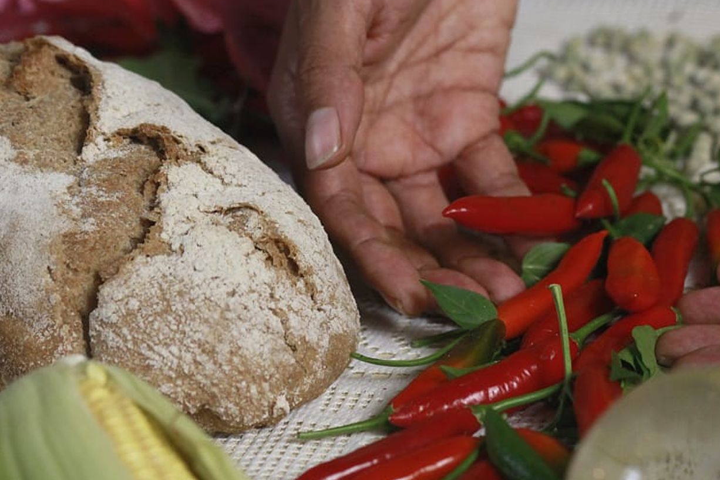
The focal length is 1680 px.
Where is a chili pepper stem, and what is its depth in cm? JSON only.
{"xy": [404, 360], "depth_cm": 72.7}
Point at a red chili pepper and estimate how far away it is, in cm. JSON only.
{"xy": [497, 379], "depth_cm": 66.8}
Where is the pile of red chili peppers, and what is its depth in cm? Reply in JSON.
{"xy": [522, 349], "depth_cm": 69.4}
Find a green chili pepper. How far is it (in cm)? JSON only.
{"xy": [520, 462], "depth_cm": 61.0}
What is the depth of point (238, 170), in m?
0.696
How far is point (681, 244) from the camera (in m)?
0.765
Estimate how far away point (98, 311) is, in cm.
64.9
